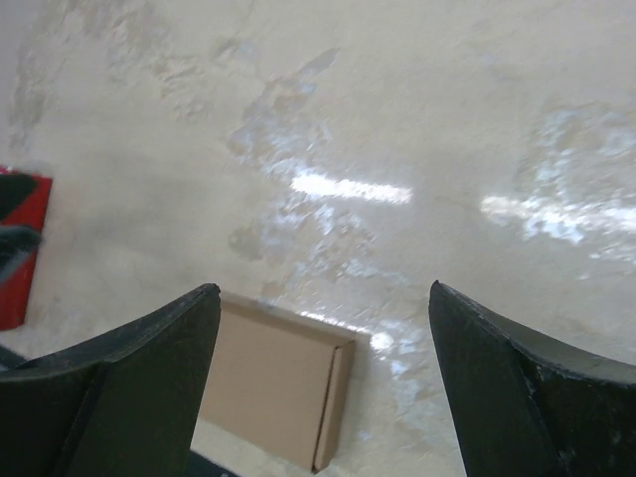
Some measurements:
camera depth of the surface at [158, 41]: 377 millimetres
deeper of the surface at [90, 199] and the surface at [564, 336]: the surface at [90, 199]
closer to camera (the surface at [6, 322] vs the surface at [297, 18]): the surface at [297, 18]
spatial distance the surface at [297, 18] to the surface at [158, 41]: 160 millimetres
